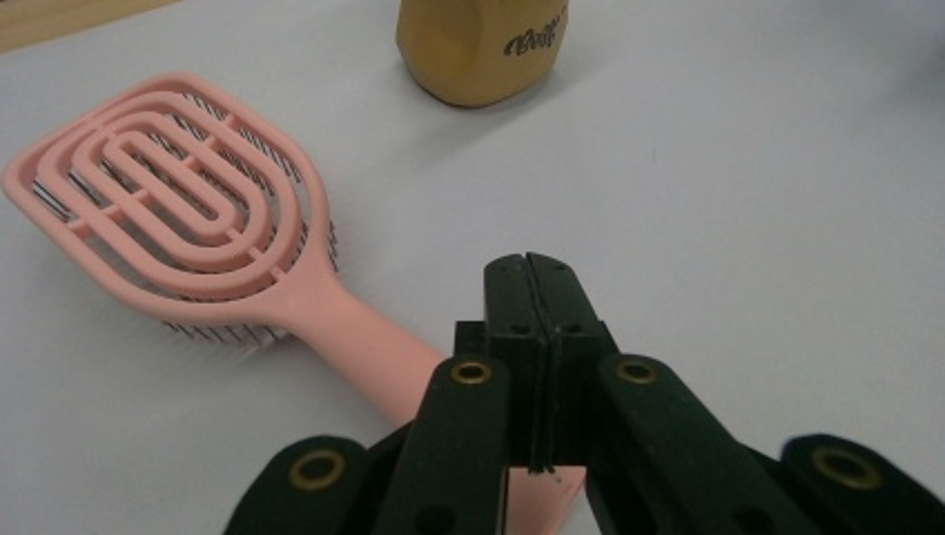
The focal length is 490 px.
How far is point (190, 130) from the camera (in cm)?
17.3
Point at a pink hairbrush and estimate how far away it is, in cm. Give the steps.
Location: (168, 188)
Edge pixels: (183, 328), (308, 160)
Apparent size = √((308 - 183)² + (328 - 160)²) = 209 px
Physical size ≈ 6.5 cm
Distance = focal length · physical size / apparent size = 490 · 6.5 / 209 = 15.2 cm
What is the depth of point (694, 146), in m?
0.239
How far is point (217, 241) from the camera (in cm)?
15.4
